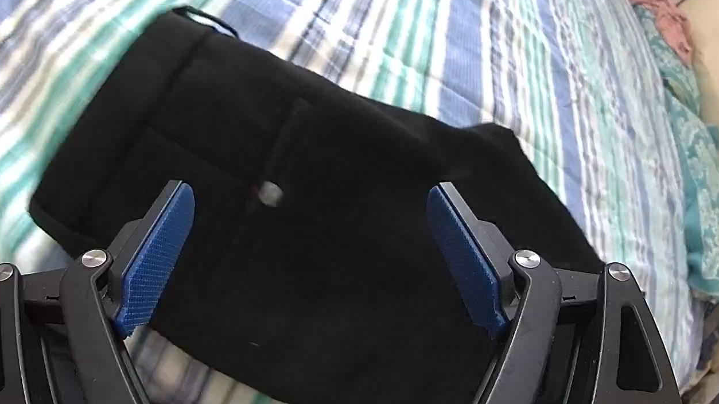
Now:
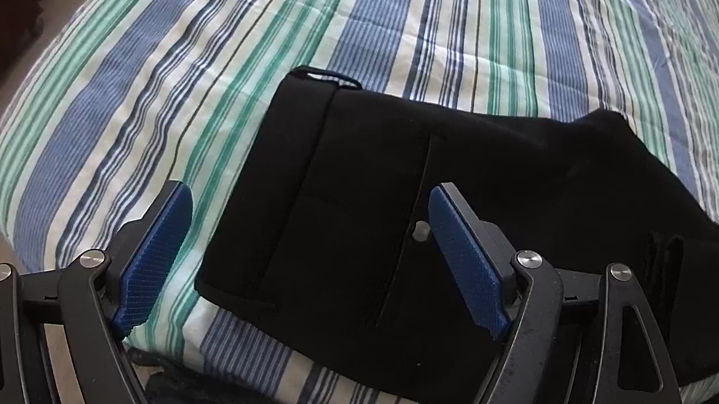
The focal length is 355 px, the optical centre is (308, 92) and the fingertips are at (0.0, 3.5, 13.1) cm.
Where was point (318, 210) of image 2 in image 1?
[162, 148]
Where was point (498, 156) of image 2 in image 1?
[370, 138]
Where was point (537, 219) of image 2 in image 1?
[406, 213]
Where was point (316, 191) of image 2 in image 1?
[164, 128]
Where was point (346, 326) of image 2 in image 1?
[179, 286]
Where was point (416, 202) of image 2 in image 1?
[272, 161]
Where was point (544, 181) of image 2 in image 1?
[418, 177]
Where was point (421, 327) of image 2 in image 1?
[262, 303]
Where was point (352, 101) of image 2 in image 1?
[224, 47]
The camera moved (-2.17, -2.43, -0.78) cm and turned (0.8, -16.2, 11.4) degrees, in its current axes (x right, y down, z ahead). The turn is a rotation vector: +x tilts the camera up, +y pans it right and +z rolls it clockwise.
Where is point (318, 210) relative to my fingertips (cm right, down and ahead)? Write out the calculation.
Same point in image 1: (162, 148)
Lens distortion: small
Corrected for the turn = (162, 148) rotated by (-0.8, 16.2, -11.4) degrees = (282, 166)
Shift in y = 166 − 210 = -44 px
Pixels from centre = 166 − 92 = 74 px
Depth = (focal length × move down − pixels from centre × move ahead) ÷ shift = (355 × (-2.43) − 74 × (-0.78)) ÷ (-44) = (-862.65 − (-57.72)) ÷ (-44) = -804.93 ÷ (-44) = 18.3 cm
Right of the camera ≈ 0.6 cm
Down from the camera ≈ 6.4 cm
From the fingertips = (right, down, depth) − fingertips = (0.6, 6.4, 18.3) − (0.0, 3.5, 13.1) = (0.6, 2.9, 5.2) cm
If I closed now, would that point be between the fingertips? no
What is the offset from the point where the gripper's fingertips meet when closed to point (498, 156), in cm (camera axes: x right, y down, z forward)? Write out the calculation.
Same point in image 1: (370, 138)
Lens distortion: too large to triangulate
Depth ≈ 20.8 cm
Right of the camera ≈ 12.6 cm
Down from the camera ≈ 4.2 cm
From the fingertips = (right, down, depth) − fingertips = (12.6, 4.2, 20.8) − (0.0, 3.5, 13.1) = (12.6, 0.7, 7.7) cm
If I closed now, would that point be between the fingertips? no
